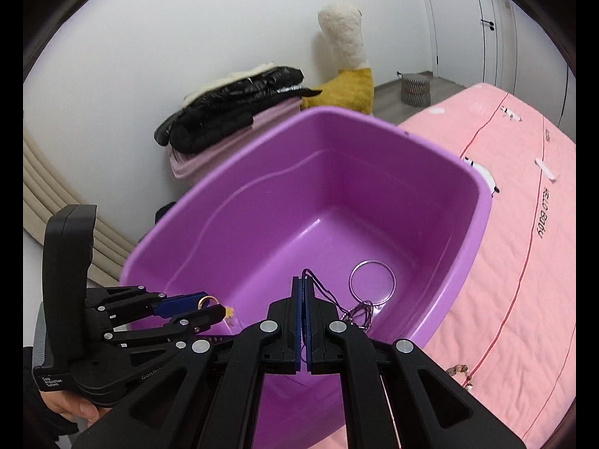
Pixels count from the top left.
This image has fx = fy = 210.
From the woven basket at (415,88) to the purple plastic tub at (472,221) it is 176.5 cm.
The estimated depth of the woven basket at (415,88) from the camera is 119.7 cm.
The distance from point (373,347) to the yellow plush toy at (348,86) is 144.2 cm.
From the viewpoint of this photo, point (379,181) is 26.4 cm away.
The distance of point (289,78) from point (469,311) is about 108.1 cm.
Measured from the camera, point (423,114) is 50.6 cm away.
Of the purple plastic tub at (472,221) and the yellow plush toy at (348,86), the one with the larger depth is the yellow plush toy.
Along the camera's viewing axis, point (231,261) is 30.2 cm out.
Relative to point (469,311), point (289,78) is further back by 57.4 cm.
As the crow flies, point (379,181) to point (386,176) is 1.6 cm.
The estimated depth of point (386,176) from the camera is 24.9 cm.
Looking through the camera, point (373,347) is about 7.1 cm away.
